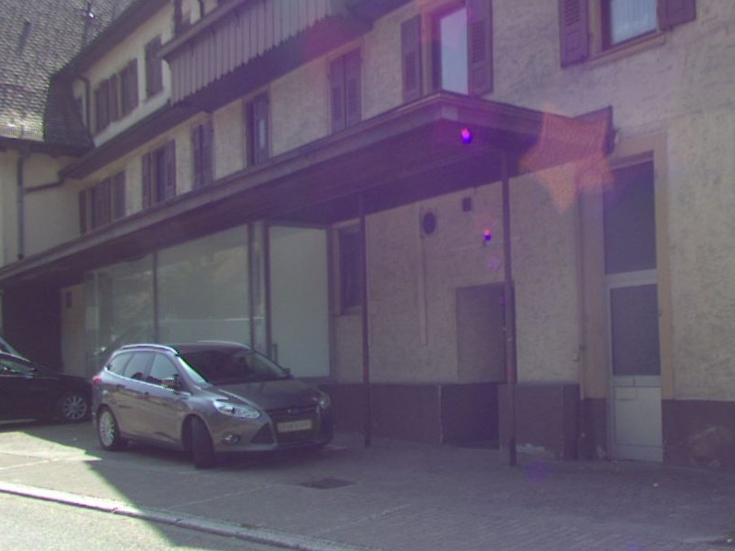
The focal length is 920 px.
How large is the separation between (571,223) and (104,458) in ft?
22.9

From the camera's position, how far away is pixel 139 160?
23.3 metres

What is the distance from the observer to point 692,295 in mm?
9306

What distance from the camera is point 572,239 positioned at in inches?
426

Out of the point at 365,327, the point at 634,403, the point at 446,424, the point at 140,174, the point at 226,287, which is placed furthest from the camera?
the point at 140,174

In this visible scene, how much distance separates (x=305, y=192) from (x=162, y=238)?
198 inches

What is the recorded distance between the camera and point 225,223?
15.6 meters

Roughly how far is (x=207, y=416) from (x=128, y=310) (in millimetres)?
12410

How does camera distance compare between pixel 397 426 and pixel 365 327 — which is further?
pixel 365 327

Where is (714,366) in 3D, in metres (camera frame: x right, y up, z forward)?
(3.55, -0.89, 9.03)

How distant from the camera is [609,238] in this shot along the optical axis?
10.6m

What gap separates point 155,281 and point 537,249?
9761mm

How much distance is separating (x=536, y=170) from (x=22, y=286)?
58.6 ft

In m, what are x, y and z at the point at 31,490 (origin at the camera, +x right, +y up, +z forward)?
(-3.54, -2.25, 10.37)

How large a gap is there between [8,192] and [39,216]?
0.93 m

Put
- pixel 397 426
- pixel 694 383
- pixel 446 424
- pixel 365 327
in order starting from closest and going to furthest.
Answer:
pixel 694 383, pixel 446 424, pixel 397 426, pixel 365 327

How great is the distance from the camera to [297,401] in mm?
11478

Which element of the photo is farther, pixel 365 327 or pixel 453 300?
pixel 365 327

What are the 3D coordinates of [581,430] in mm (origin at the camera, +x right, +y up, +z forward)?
(2507, -1756, 10493)

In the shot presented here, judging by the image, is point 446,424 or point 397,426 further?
point 397,426

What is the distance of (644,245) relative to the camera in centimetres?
1016

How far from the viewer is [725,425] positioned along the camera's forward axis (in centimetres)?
882

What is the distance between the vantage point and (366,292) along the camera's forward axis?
47.7 ft
